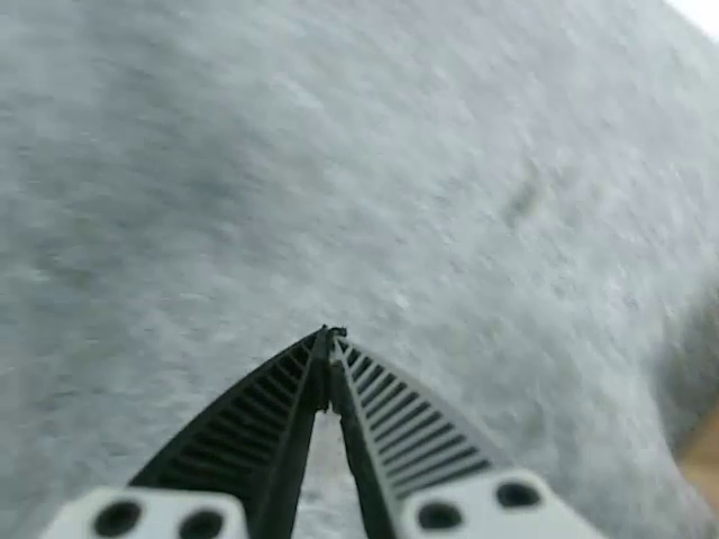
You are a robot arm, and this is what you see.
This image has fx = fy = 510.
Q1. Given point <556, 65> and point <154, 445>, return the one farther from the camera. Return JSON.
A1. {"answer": "point <556, 65>"}

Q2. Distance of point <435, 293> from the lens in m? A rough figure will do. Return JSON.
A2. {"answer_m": 0.24}

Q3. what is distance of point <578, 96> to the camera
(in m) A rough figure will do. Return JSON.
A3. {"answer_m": 0.29}

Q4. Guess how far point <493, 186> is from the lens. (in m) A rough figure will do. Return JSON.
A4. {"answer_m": 0.26}

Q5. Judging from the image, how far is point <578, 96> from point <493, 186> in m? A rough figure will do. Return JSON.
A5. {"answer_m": 0.08}

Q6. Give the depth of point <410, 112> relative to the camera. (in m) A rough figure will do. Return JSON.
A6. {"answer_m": 0.27}

